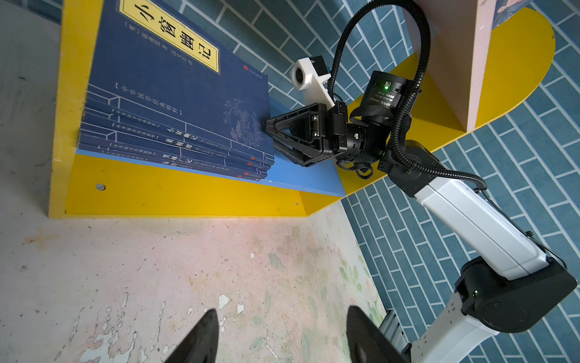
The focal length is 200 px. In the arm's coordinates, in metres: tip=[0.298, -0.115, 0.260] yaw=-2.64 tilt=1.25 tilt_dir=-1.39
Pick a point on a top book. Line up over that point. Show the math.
Top book: pixel (164, 72)
Spot straight below the gripper: (129, 349)
Offset right in the image ≈ -0.094 m (as if seen from straight overhead; perspective puts the point's pixel right of the landing spot)
Offset up in the image ≈ 0.185 m
Image right, in the arm's axes = (cos(yaw), sin(yaw)) = (cos(-2.64), sin(-2.64)) = (-0.877, -0.481)
Image up, in the arm's axes = (-sin(yaw), cos(yaw)) = (0.481, -0.877)
Move = offset right * image right + offset up * image up = -0.094 * (-0.877, -0.481) + 0.185 * (0.481, -0.877) = (0.171, -0.117) m
Goal = tip + move = (0.298, -0.115) + (0.171, -0.117) = (0.469, -0.232) m
Length of the move = sqrt(0.171^2 + (-0.117)^2) = 0.207 m
Lined up to begin with (within 0.02 m)? 0.207 >= 0.02, so no
